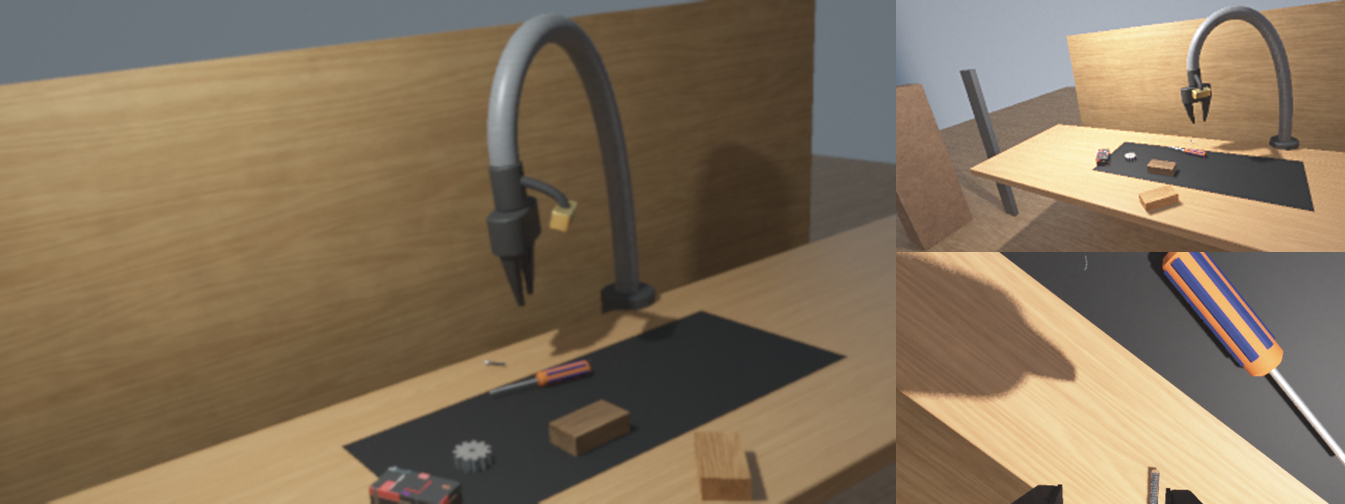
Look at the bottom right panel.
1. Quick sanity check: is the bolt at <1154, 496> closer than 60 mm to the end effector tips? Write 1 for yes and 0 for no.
0
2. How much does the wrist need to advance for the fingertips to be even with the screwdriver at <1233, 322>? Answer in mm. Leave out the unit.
79
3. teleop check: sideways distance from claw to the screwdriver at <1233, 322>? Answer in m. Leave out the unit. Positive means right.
+0.051
